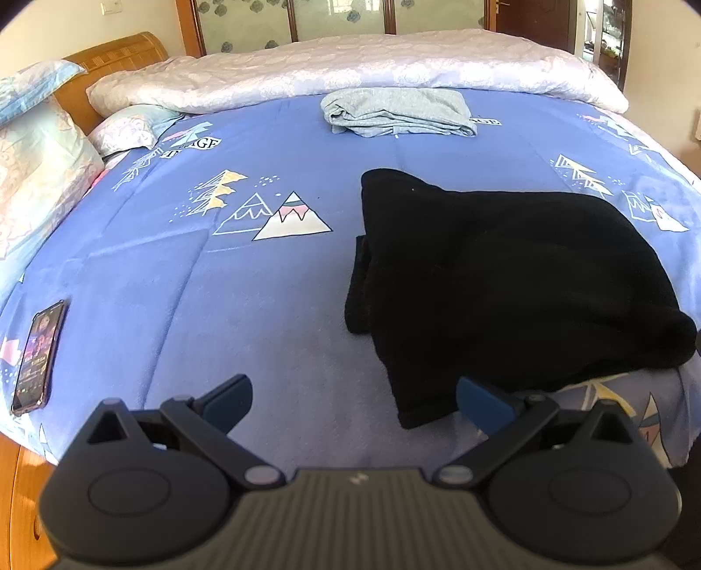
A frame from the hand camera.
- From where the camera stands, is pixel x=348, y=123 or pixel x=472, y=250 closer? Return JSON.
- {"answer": "pixel x=472, y=250"}
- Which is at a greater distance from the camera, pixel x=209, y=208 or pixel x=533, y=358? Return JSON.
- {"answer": "pixel x=209, y=208"}
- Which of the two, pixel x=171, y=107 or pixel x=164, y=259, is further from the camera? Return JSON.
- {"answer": "pixel x=171, y=107"}
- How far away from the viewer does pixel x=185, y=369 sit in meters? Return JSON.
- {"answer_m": 0.242}
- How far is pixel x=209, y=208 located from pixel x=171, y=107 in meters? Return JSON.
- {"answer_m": 0.751}
